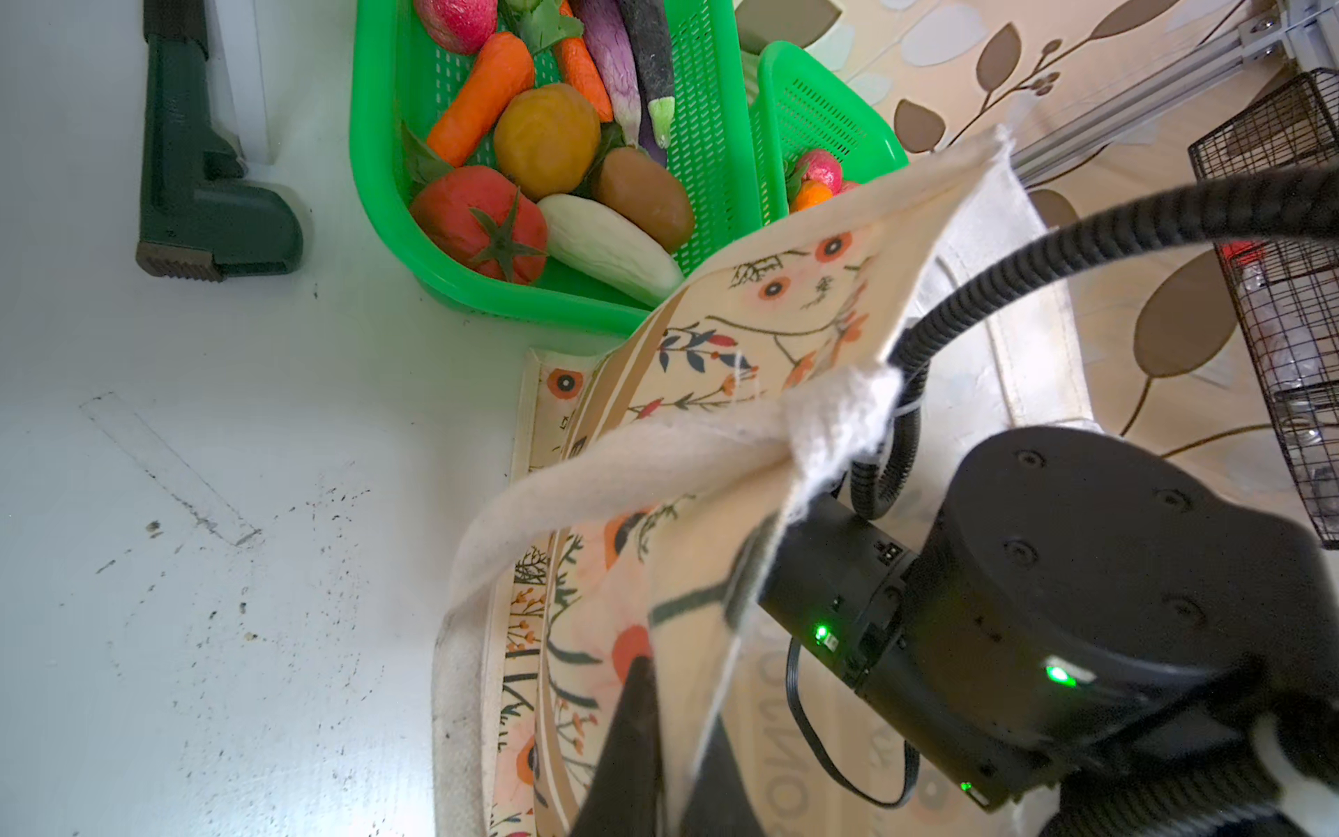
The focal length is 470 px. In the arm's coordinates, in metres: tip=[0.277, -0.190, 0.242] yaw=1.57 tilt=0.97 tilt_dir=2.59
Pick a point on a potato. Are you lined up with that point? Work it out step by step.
Potato: at (634, 187)
Where the gripper would land if lowered vertically: (550, 655)
Offset right in the image ≈ 0.092 m
Offset up in the image ≈ 0.281 m
Image right, in the arm's axes = (cos(yaw), sin(yaw)) = (cos(1.57), sin(1.57)) = (0.001, 1.000)
Image up, in the arm's axes = (-sin(yaw), cos(yaw)) = (-1.000, 0.001)
Move = offset right × image right + offset up × image up = 0.092 × (0.001, 1.000) + 0.281 × (-1.000, 0.001) = (-0.281, 0.092) m
Goal = tip + move = (0.277, -0.190) + (-0.281, 0.092) = (-0.004, -0.098) m
Distance to move = √((-0.281)² + 0.092²) = 0.296 m
Lined up (within 0.02 m)? 0.296 ≥ 0.02, so no
